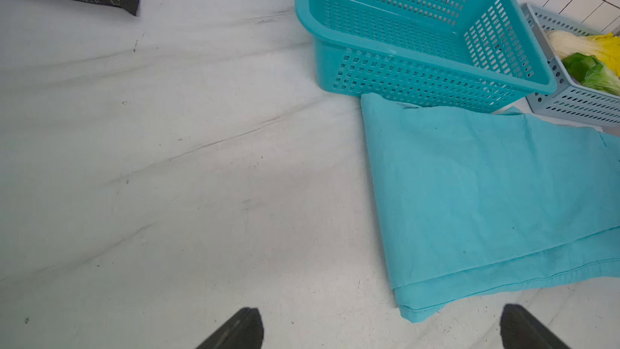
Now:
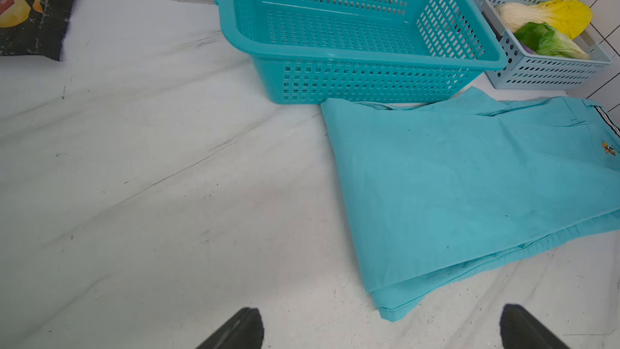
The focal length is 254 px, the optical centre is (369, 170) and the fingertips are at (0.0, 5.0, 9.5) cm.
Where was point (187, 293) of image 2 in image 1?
[223, 255]
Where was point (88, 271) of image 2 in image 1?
[137, 216]
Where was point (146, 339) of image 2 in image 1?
[181, 292]
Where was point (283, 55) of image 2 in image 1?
[346, 44]
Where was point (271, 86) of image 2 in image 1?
[324, 73]
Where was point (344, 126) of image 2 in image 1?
[378, 121]
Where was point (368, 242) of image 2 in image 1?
[398, 240]
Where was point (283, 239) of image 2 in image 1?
[316, 222]
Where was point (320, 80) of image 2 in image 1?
[373, 75]
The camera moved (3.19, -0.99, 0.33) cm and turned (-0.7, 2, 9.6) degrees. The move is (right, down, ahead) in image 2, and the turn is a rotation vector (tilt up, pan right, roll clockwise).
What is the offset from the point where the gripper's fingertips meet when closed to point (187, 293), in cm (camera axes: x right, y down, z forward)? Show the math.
In image 1: (223, 255)
Lens distortion: small
With the camera's turn undone = (223, 255) rotated by (0.7, -2, -9.6) degrees = (228, 277)
Parallax in x = 228 - 187 = 41 px
Pixels from centre = 228 - 369 = -141 px
Depth = (focal length * move right - pixels from centre * move ahead) / parallax = (254 * 3.19 - (-141) * 0.33) / 41 = (810.26 - (-46.53)) / 41 = 856.79 / 41 = 20.9 cm
Right of the camera: about -15.0 cm
Down from the camera: about 9.5 cm
Offset = (right, down, depth) - fingertips = (-15.0, 9.5, 20.9) - (0.0, 5.0, 9.5) = (-15.0, 4.5, 11.4) cm
Would the fingertips close on that exact spot? no
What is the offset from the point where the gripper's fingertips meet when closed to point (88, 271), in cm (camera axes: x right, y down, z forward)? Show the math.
In image 1: (137, 216)
Lens distortion: small
With the camera's turn undone = (137, 216) rotated by (0.7, -2, -9.6) degrees = (132, 254)
Parallax in x = 132 - 88 = 44 px
Pixels from centre = 132 - 369 = -237 px
Depth = (focal length * move right - pixels from centre * move ahead) / parallax = (254 * 3.19 - (-237) * 0.33) / 44 = (810.26 - (-78.21)) / 44 = 888.47 / 44 = 20.2 cm
Right of the camera: about -22.5 cm
Down from the camera: about 7.5 cm
Offset = (right, down, depth) - fingertips = (-22.5, 7.5, 20.2) - (0.0, 5.0, 9.5) = (-22.5, 2.5, 10.7) cm
Would the fingertips close on that exact spot? no
